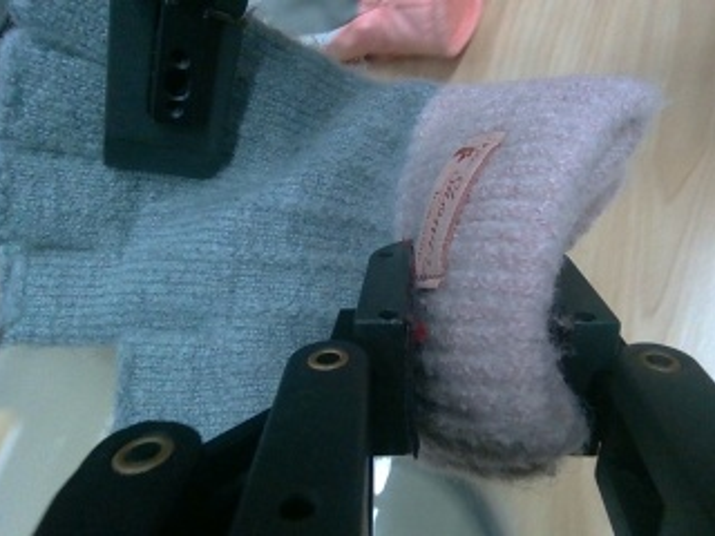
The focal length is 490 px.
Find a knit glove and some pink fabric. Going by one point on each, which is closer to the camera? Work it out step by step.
Knit glove: pixel (197, 273), depth ≈ 11.7 cm
Pink fabric: pixel (398, 27), depth ≈ 28.4 cm
Compare the depths: 11.7 < 28.4
Answer: knit glove
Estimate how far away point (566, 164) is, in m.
0.090
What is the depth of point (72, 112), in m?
0.107
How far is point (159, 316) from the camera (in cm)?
11.7
